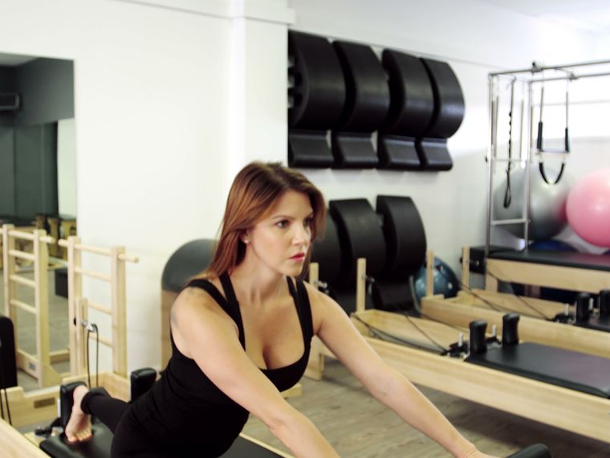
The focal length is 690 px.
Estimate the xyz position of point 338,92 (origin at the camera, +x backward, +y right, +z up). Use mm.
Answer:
(-4539, 216, 895)

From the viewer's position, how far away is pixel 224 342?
129 centimetres

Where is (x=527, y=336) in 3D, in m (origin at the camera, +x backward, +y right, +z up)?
(-3.85, 1.22, -0.59)

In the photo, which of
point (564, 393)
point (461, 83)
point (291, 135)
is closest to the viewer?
point (564, 393)

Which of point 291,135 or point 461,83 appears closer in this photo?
point 291,135

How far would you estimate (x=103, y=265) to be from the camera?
11.9ft

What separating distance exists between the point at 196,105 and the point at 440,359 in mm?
2004

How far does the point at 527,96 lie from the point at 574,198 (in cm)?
141

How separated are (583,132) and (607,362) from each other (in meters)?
4.75

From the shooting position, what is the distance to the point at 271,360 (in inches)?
58.2

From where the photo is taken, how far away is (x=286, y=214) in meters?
1.38

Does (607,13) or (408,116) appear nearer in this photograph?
(408,116)

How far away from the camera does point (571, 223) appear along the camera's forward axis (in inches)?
212

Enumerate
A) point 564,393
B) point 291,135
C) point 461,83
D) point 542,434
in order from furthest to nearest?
1. point 461,83
2. point 291,135
3. point 542,434
4. point 564,393

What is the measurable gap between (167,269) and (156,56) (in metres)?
1.18

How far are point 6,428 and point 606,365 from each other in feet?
7.76

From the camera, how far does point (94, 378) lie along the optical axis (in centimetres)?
287

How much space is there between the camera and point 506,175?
5465 mm

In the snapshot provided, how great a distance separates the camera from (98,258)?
3624mm

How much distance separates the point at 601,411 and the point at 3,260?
2.87 metres

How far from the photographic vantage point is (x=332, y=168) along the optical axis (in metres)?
4.78

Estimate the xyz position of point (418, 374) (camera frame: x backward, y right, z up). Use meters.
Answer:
(-3.20, 0.52, -0.67)

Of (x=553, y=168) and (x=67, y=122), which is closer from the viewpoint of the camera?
(x=67, y=122)
